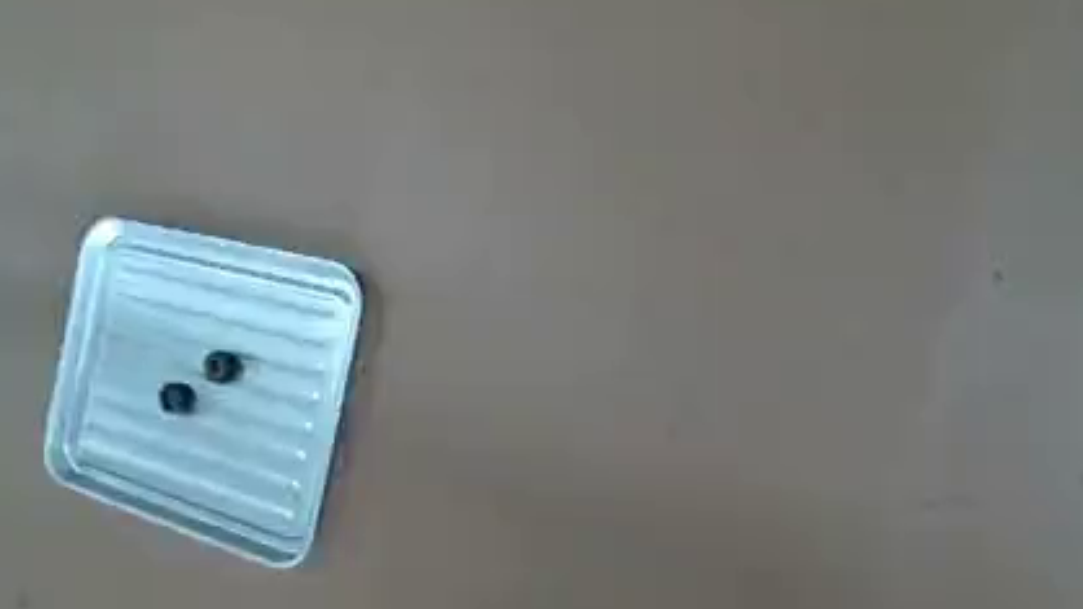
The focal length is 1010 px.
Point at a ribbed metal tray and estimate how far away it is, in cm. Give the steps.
Location: (229, 472)
Opposite edges: (170, 524), (229, 243)
Span in pixels = sqrt((229 - 170)^2 + (524 - 243)^2) = 287 px
Physical span ≈ 19.7 cm
Depth = focal length * physical span / span in pixels = 1010 * 19.7 / 287 = 69.3 cm
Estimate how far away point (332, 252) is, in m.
0.645
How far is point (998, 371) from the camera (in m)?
0.470
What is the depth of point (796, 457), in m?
0.511
